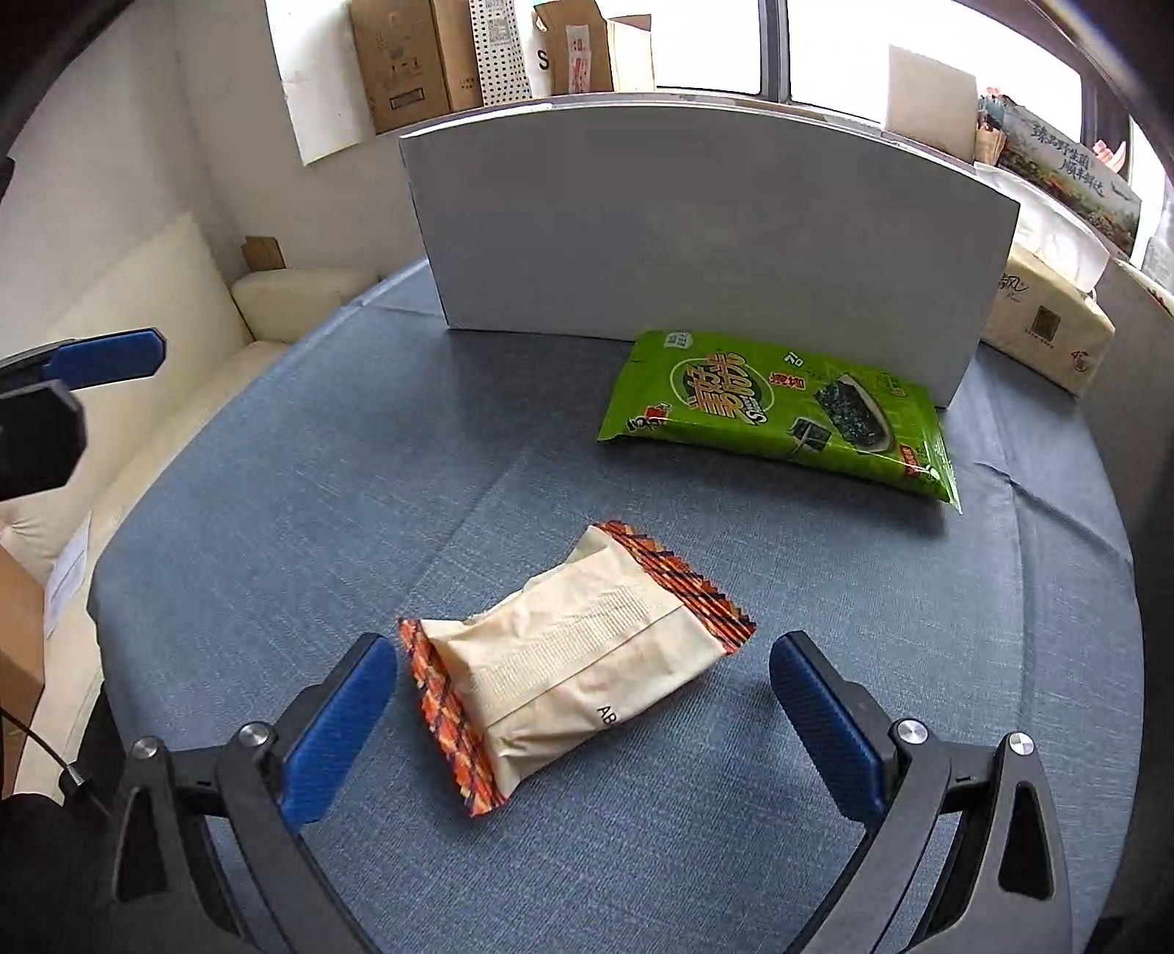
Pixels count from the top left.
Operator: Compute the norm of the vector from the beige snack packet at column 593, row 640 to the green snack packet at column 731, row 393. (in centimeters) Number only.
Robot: 11.1
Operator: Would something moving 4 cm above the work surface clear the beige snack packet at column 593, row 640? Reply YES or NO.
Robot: YES
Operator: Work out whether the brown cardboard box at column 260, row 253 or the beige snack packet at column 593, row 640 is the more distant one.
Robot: brown cardboard box
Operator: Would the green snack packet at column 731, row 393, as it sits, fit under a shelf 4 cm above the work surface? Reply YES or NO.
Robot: YES
